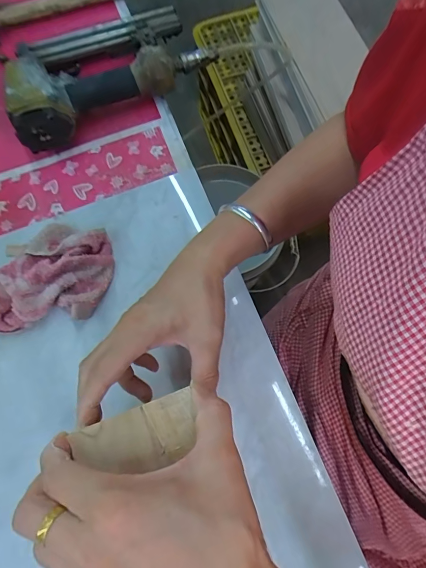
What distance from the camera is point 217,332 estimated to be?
289mm

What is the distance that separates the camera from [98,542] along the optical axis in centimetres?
18.9

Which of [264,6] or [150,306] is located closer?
[150,306]

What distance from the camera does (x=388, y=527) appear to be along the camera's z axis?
351 millimetres

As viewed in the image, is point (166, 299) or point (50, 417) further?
point (50, 417)

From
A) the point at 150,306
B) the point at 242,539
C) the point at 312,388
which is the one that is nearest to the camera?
the point at 242,539

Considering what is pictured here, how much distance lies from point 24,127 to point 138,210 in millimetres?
151

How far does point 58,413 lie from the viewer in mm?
382

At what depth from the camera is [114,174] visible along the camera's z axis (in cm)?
45.2

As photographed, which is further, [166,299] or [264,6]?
[264,6]

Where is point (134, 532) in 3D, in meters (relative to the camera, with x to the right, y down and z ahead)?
(-0.039, 0.123, 0.187)

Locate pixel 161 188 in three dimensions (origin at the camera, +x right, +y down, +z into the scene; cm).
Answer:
(-5.9, -11.1, 42.8)

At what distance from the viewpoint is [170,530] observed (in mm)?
187

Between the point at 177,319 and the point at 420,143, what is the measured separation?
0.20 metres

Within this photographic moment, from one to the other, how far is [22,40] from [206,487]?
1.943 feet

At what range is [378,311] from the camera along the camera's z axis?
20.9cm

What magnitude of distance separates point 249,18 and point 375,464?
3.671 feet

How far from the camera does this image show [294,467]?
35.6 centimetres

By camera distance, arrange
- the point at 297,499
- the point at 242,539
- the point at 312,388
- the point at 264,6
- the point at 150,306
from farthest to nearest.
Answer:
the point at 264,6 → the point at 312,388 → the point at 297,499 → the point at 150,306 → the point at 242,539

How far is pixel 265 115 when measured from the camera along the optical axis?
769mm

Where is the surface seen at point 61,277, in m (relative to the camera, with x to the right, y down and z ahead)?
(-0.154, -0.007, 0.380)

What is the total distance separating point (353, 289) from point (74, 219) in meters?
0.32

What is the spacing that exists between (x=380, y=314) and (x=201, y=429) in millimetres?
125
